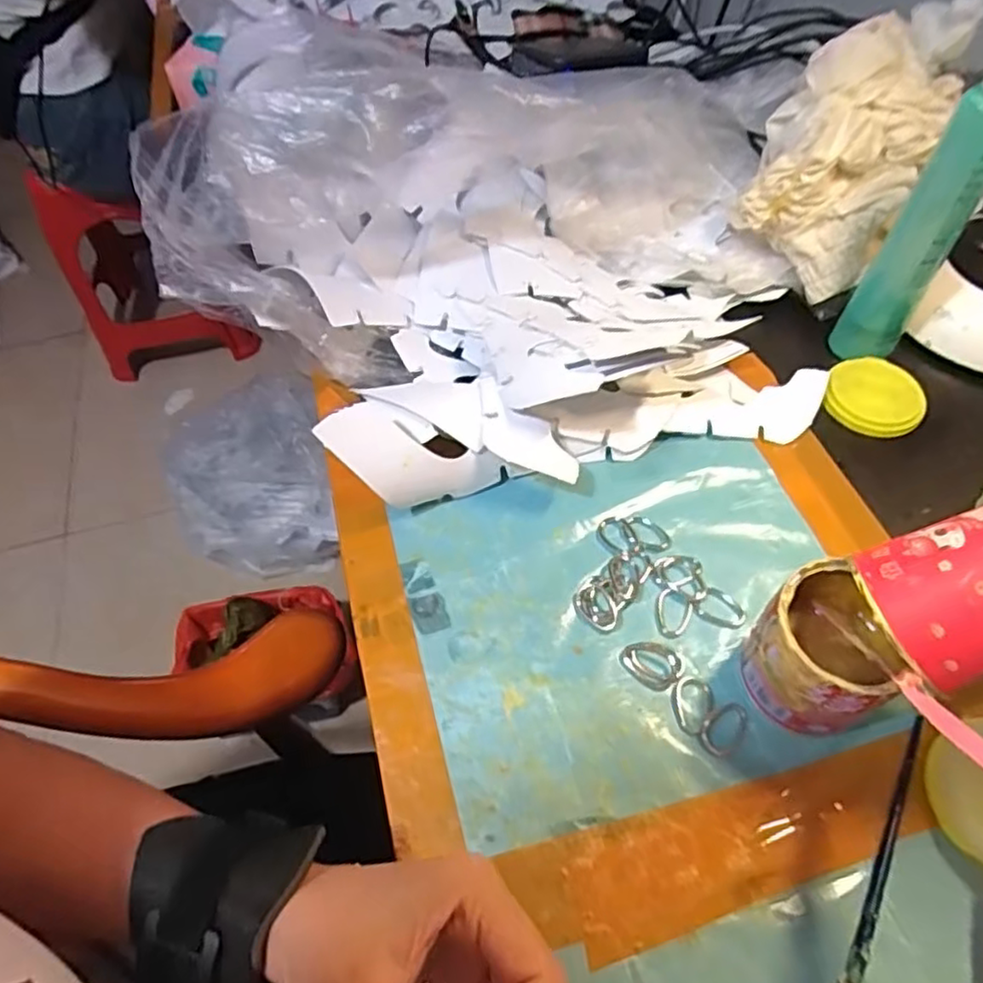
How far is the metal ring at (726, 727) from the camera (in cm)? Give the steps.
Edge pixels: (743, 707), (708, 753)
True size ~ 3.0 cm
Apparent size = sqrt((743 - 708)**2 + (753 - 707)**2) = 58 px
Focal length ~ 670 px
Depth = focal length * true size / apparent size = 670 * 3.0 / 58 = 34.7 cm
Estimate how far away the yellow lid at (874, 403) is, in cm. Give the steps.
Edge pixels: (822, 404), (927, 404)
True size ~ 7.1 cm
Apparent size = 927 - 822 = 105 px
Depth = focal length * true size / apparent size = 670 * 7.1 / 105 = 45.3 cm
